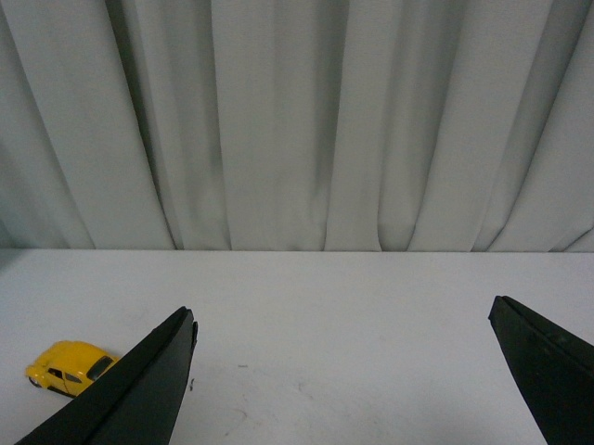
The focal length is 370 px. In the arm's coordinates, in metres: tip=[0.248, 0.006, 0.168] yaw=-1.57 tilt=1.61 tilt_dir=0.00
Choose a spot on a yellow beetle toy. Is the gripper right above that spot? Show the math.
Yellow beetle toy: pixel (67, 366)
Where the gripper would land: below the picture
Error right in the picture ≈ -0.234 m
Error up in the picture ≈ 0.174 m
Picture right, in the arm's axes = (cos(yaw), sin(yaw)) = (cos(-1.57), sin(-1.57)) = (0.001, -1.000)
Picture up, in the arm's axes = (-sin(yaw), cos(yaw)) = (1.000, 0.001)
Move = error right * picture right + error up * picture up = -0.234 * (0.001, -1.000) + 0.174 * (1.000, 0.001) = (0.174, 0.234) m
Target = tip + move = (0.248, 0.006) + (0.174, 0.234) = (0.422, 0.240) m
Distance to move = sqrt(0.174^2 + 0.234^2) = 0.292 m
Lined up (within 0.02 m)? 0.292 >= 0.02, so no
